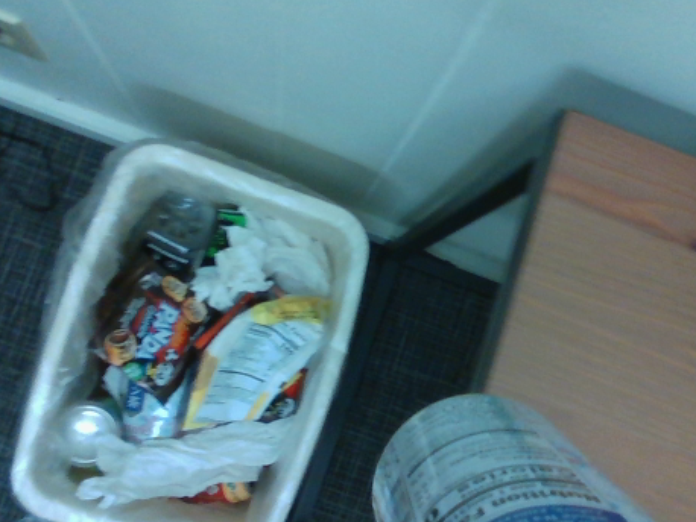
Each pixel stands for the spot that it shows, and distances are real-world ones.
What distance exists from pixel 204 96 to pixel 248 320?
0.679 feet

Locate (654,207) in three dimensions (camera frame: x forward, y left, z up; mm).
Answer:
(414, -139, 24)

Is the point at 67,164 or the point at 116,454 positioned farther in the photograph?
the point at 67,164

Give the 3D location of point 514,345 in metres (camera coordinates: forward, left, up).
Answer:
(0.404, -0.074, -0.037)

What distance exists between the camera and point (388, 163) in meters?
0.750

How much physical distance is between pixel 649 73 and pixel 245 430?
543 mm

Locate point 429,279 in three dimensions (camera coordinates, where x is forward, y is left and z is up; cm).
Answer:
(115.5, -10.2, -2.4)

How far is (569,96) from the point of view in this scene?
1.581 feet

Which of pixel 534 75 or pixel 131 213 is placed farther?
pixel 131 213

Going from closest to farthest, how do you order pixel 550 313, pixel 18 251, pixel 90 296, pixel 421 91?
pixel 550 313, pixel 421 91, pixel 90 296, pixel 18 251

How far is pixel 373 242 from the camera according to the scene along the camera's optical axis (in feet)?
3.588

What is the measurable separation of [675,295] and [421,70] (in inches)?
7.95

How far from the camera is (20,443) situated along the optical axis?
0.793 metres

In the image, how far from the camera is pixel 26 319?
3.516 feet

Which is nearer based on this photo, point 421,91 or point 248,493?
point 421,91

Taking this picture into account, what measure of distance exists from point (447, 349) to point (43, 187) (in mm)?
519

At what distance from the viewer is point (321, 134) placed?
740 millimetres

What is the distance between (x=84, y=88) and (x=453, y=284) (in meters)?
0.503

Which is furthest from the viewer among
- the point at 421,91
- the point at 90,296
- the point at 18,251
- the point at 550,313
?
the point at 18,251

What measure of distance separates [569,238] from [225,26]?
0.282 meters

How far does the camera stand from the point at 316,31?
533mm

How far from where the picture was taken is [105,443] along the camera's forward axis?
0.834 meters

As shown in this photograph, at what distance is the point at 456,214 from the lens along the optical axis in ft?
2.284
